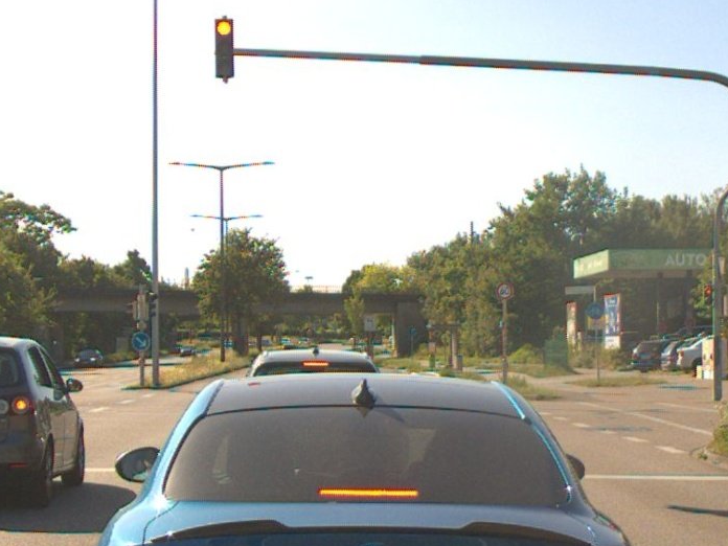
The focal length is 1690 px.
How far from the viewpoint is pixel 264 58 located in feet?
82.0

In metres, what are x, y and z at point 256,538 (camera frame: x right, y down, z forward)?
(-0.29, 0.68, 4.54)

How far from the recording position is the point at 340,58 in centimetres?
2482

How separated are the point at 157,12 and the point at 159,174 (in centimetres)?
563

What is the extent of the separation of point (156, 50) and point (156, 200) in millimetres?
5188

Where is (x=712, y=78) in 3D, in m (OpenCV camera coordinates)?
(5.12, -2.72, 24.94)

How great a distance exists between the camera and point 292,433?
504 cm

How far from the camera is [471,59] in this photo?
81.5ft

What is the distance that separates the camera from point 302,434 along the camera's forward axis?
5.10 m

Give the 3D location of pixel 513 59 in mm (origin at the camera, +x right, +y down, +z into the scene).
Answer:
(2191, -2998, 25011)

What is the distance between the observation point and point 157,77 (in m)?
61.7

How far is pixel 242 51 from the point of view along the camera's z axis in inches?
976

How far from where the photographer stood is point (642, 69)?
25.0 metres

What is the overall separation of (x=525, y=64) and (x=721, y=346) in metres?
37.4

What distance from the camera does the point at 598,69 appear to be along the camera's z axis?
24.9 m

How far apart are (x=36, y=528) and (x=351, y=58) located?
1202 centimetres

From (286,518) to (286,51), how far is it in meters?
20.5
